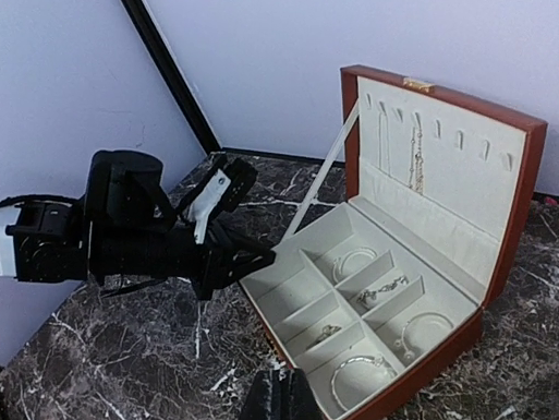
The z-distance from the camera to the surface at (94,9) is 0.620 metres.
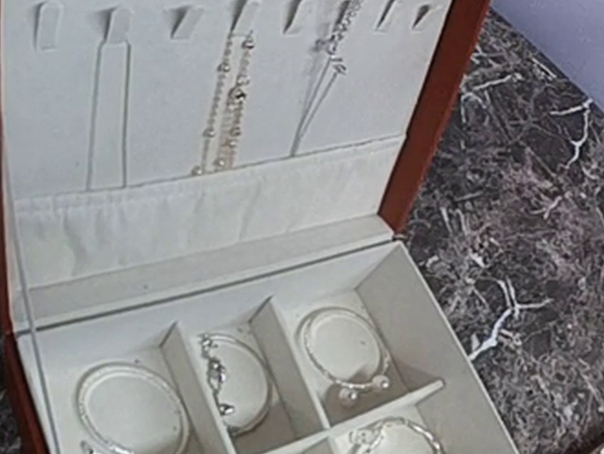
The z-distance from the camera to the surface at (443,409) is 0.356 metres.
